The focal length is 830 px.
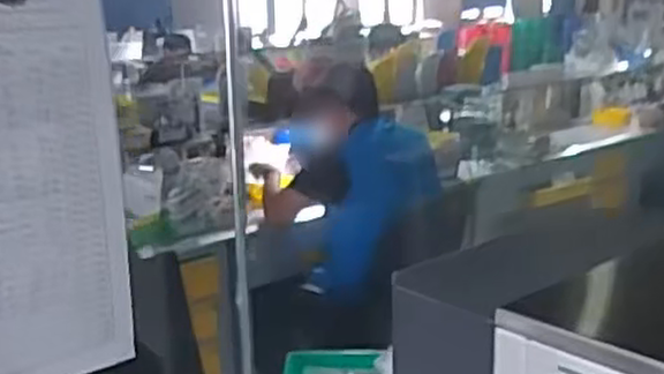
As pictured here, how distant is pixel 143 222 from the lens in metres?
2.732

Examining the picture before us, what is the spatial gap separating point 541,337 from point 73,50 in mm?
374

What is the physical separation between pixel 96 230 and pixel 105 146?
0.208 ft

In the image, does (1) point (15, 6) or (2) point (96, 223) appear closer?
(1) point (15, 6)

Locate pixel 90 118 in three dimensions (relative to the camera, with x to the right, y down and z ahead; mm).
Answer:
(-175, -49, 596)

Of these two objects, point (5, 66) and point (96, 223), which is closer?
point (5, 66)

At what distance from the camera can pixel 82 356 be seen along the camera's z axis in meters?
0.622

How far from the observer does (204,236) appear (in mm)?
2715

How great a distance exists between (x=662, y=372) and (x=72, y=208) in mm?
404

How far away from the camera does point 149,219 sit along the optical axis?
8.982 ft

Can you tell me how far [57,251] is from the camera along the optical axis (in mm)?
596

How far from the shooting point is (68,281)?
60.6 cm

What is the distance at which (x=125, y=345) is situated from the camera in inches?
25.33

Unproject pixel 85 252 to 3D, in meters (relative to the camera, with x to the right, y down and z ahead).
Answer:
(-0.185, 0.049, 0.612)

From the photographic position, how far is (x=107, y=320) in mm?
630

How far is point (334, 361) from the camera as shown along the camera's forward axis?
1.594m

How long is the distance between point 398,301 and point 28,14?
0.346 meters

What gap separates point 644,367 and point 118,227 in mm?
374

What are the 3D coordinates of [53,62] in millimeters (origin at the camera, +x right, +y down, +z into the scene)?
(-194, -86, 574)

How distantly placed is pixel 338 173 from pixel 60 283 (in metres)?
2.396
